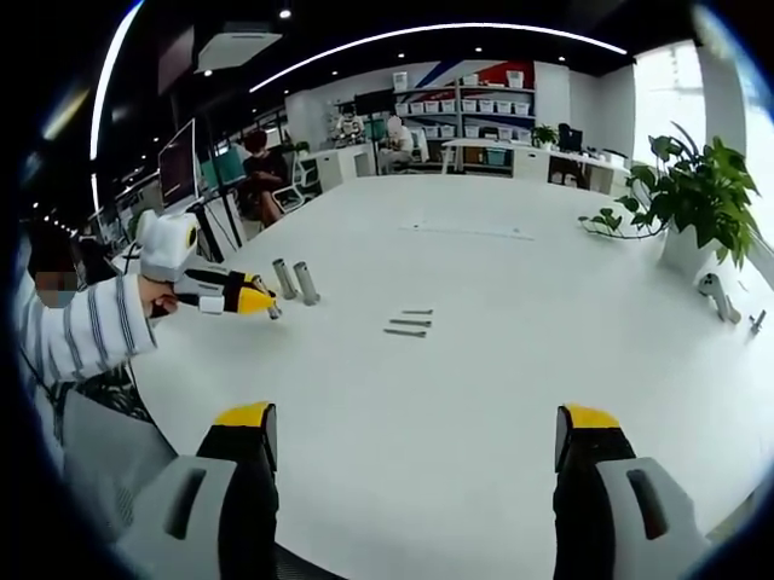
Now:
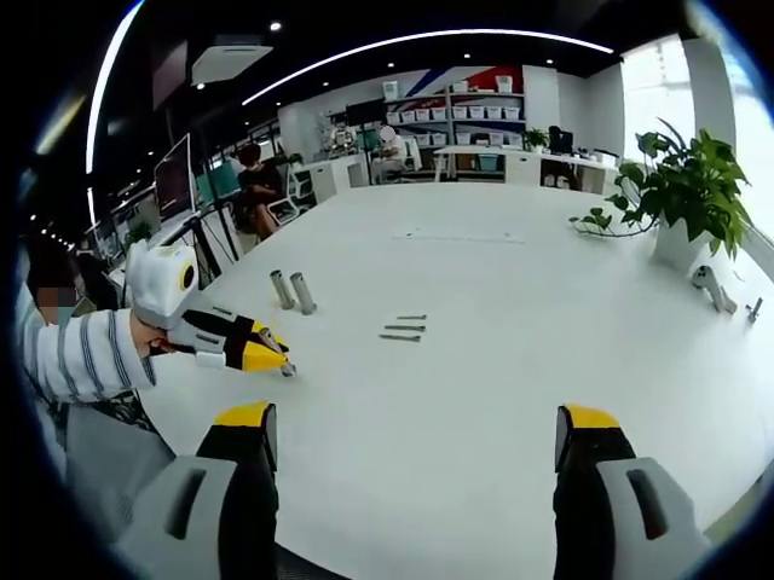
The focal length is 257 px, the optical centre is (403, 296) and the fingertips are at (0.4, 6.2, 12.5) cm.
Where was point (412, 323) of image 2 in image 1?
[417, 318]
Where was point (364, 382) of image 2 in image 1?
[367, 377]
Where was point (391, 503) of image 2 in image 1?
[392, 501]
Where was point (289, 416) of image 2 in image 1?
[289, 408]
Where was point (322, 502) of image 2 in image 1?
[322, 496]
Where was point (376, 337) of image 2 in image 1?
[381, 332]
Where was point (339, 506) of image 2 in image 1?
[339, 501]
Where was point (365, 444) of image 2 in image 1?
[367, 439]
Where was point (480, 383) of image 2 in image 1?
[485, 382]
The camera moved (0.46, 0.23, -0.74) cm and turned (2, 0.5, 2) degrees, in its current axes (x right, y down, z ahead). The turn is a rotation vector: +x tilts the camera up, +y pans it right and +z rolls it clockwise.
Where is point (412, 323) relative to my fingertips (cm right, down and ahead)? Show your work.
In image 1: (417, 318)
Lens distortion: small
Corrected for the turn = (417, 318) rotated by (-2, -0.5, -2) degrees = (416, 327)
Shift in x = 416 - 412 = 4 px, too small to triangulate
Estimated depth: about 33.5 cm
Right of the camera: about 1.0 cm
Down from the camera: about 3.7 cm
From the fingertips = (right, down, depth) - fingertips = (1.0, 3.7, 33.5) - (0.4, 6.2, 12.5) = (0.6, -2.5, 21.0) cm
Between the fingers? no
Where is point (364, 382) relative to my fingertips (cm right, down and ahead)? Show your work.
In image 1: (367, 377)
Lens distortion: small
Corrected for the turn = (367, 377) rotated by (-2, -0.5, -2) degrees = (367, 388)
Shift in y = 388 - 382 = 6 px, too small to triangulate
Estimated depth: about 26.6 cm
Right of the camera: about -4.3 cm
Down from the camera: about 9.4 cm
From the fingertips = (right, down, depth) - fingertips = (-4.3, 9.4, 26.6) - (0.4, 6.2, 12.5) = (-4.7, 3.2, 14.1) cm
Between the fingers? no
